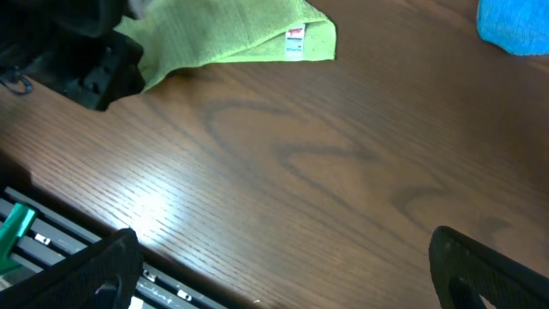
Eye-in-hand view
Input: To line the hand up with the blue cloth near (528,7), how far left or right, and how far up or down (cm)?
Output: right: 28.8 cm and up: 6.9 cm
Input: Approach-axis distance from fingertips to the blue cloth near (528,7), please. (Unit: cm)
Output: about 31.1 cm
